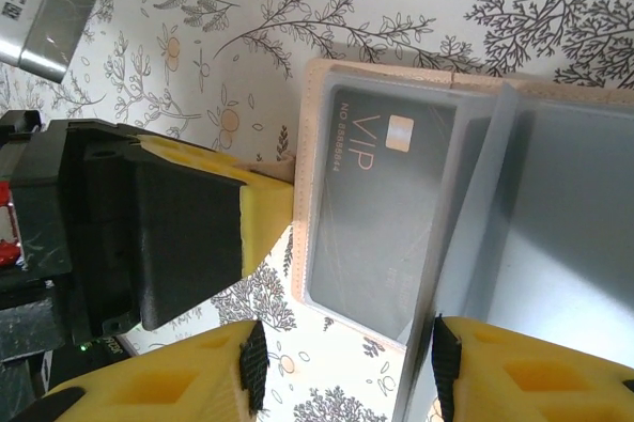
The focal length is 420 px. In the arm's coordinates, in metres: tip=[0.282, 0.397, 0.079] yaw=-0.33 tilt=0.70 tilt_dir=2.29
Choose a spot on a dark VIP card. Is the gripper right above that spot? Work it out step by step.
Dark VIP card: at (374, 200)
Spot straight below the gripper: (457, 262)
Offset right in the picture ~ -0.026 m
Offset up in the picture ~ 0.022 m
Picture right, in the arm's axes = (cos(yaw), sin(yaw)) = (cos(-0.33), sin(-0.33)) = (0.946, -0.324)
Picture up, in the arm's axes = (-sin(yaw), cos(yaw)) = (0.324, 0.946)
Move = offset right * picture right + offset up * picture up = -0.026 * (0.946, -0.324) + 0.022 * (0.324, 0.946) = (-0.017, 0.029) m
Target = tip + move = (0.282, 0.397) + (-0.017, 0.029) = (0.265, 0.426) m
Distance to move = sqrt((-0.017)**2 + 0.029**2) = 0.034 m
Lined up (within 0.02 m)? 0.034 >= 0.02, so no
